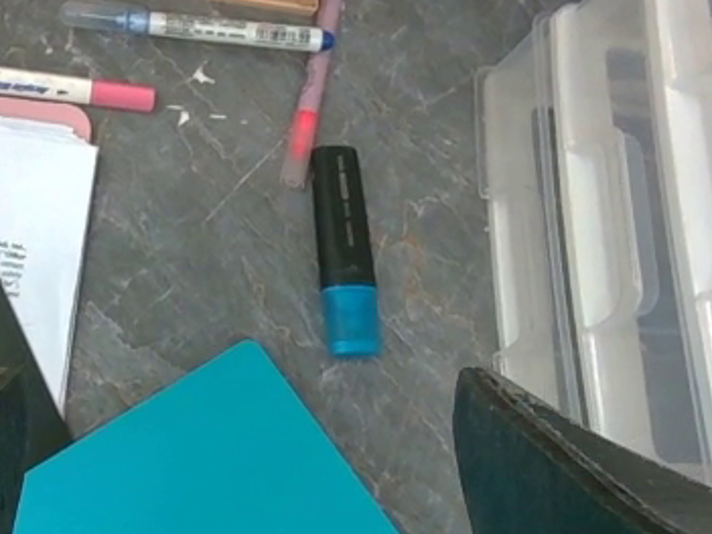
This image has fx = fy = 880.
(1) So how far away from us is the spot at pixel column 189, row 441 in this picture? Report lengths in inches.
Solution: 14.5
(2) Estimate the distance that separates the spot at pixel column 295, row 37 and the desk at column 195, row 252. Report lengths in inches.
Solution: 4.7
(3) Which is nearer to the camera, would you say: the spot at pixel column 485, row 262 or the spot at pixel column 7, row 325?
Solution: spot at pixel column 7, row 325
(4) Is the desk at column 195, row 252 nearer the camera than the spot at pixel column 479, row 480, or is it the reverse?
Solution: spot at pixel column 479, row 480
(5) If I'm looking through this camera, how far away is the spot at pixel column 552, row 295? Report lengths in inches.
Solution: 16.5
